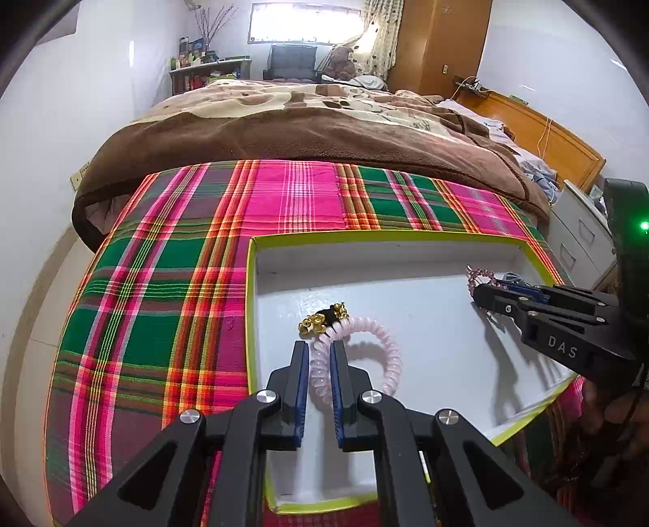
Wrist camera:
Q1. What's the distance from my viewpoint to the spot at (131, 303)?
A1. 14.5 cm

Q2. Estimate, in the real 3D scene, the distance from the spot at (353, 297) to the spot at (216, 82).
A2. 171.7 cm

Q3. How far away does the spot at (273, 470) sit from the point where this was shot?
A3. 9.7 cm

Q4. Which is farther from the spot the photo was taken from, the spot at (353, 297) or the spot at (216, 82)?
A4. The spot at (216, 82)

